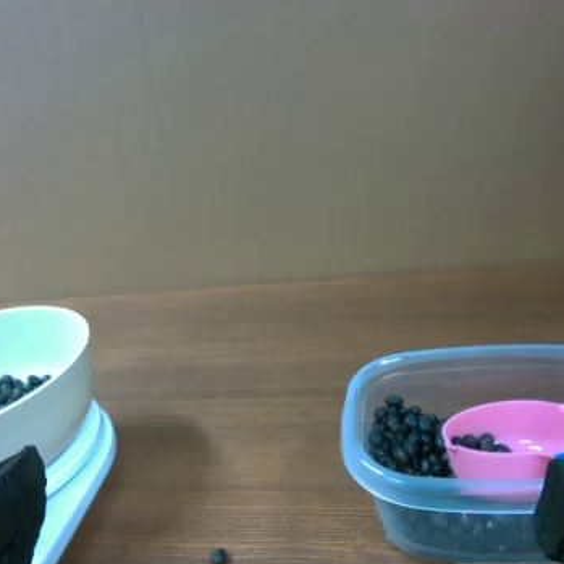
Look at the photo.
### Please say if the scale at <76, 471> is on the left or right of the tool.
Left for the scale at <76, 471>.

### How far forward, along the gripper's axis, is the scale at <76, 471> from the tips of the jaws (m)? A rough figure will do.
Roughly 0.19 m ahead of the tips.

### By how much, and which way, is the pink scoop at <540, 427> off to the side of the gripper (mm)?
Approximately 138 mm right.

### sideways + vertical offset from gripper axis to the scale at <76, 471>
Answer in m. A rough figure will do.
You'd move 0.15 m left and 0.18 m down.

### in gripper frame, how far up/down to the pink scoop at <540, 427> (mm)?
Move the gripper 127 mm down.

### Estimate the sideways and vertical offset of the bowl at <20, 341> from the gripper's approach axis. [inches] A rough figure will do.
Move 9 in left and 5 in down.

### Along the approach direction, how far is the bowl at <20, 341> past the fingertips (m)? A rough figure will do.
Close to 0.28 m.

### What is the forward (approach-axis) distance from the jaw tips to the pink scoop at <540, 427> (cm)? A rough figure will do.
About 17 cm.

